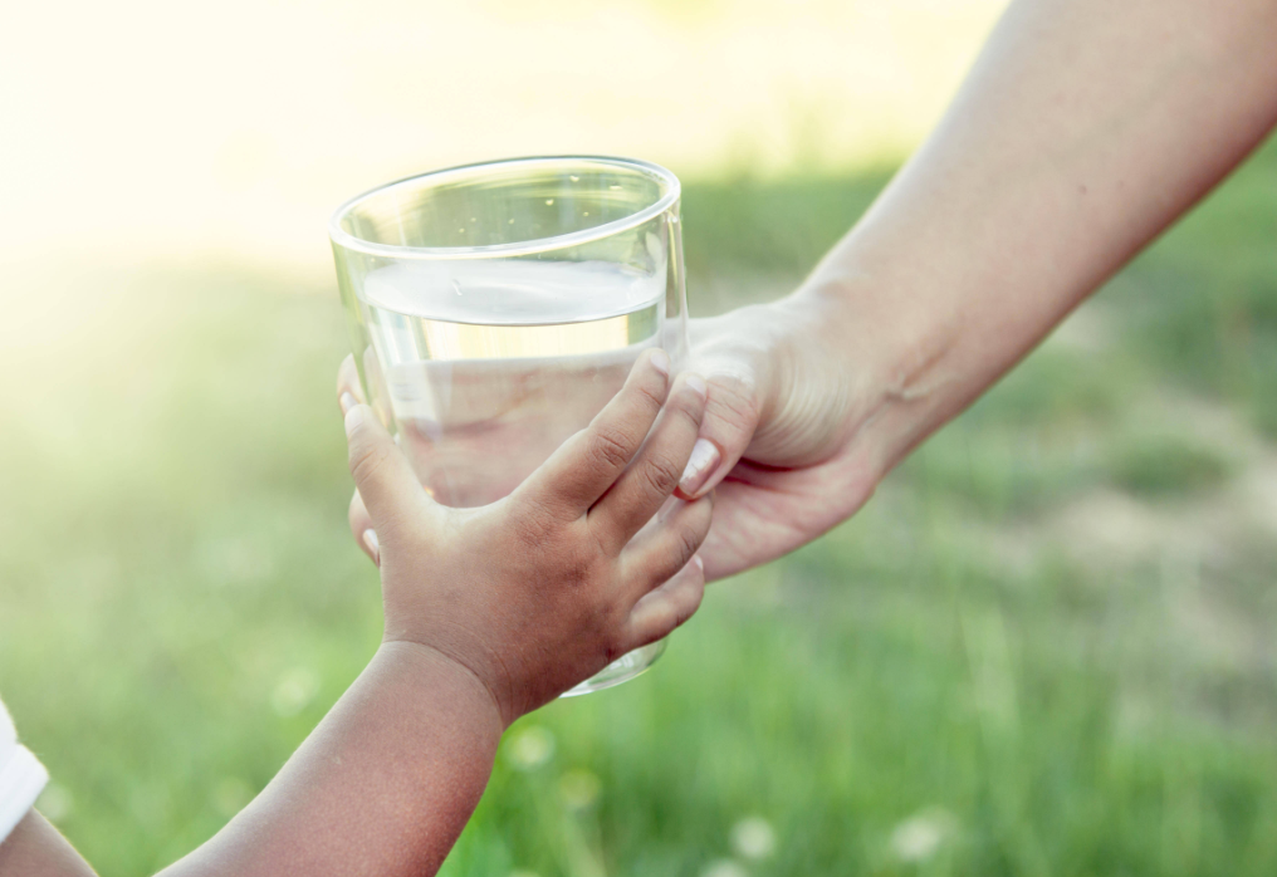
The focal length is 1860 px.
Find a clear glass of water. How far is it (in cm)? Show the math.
Location: (509, 314)
Edges: (460, 505), (552, 157)
Size in pixels = √((552 - 460)² + (505 - 157)²) = 360 px
Real size ≈ 9.2 cm
Distance = focal length · real size / size in pixels = 1860 · 9.2 / 360 = 47.5 cm
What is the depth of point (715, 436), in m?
0.518
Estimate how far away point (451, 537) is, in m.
0.487
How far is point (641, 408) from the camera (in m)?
0.469
